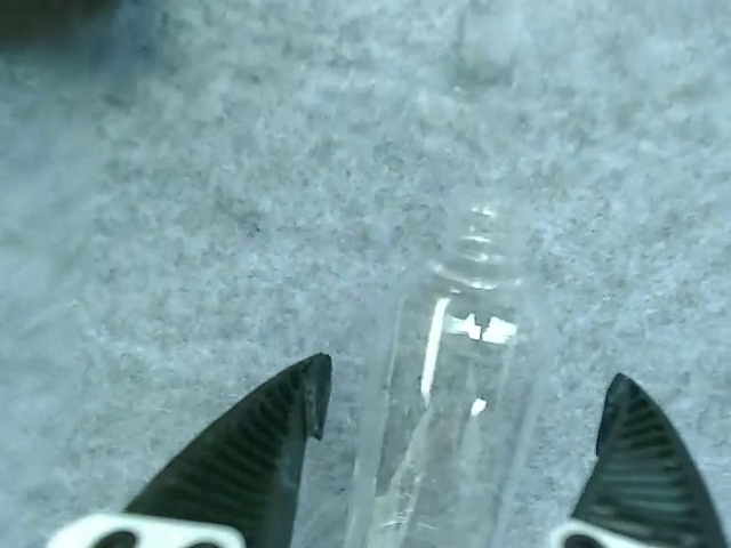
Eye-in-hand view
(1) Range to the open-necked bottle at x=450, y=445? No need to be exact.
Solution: 15 cm.
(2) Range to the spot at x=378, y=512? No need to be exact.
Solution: 16 cm.
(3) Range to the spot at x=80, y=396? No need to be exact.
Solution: 14 cm.
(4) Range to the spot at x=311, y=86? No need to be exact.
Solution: 12 cm.
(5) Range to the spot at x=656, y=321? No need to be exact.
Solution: 14 cm.
